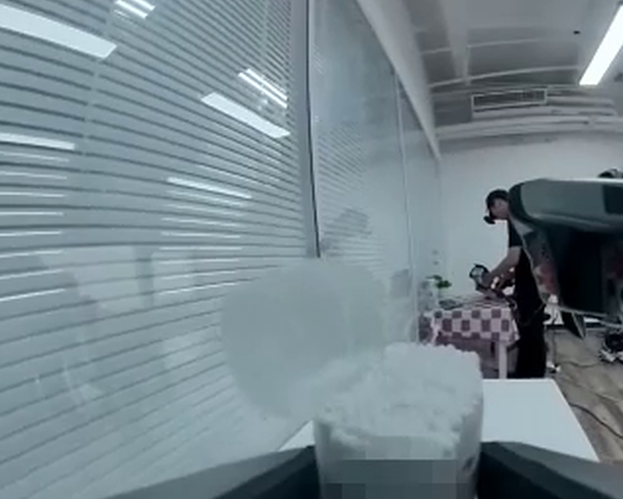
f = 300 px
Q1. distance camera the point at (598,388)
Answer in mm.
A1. about 1445mm

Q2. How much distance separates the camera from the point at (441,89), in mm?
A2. about 3189mm

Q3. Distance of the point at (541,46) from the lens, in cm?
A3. about 231.7cm

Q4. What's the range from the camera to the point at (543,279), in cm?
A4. about 18.0cm

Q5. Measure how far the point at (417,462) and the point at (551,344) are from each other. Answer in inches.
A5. about 144.9in

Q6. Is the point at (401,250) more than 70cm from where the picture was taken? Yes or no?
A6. yes

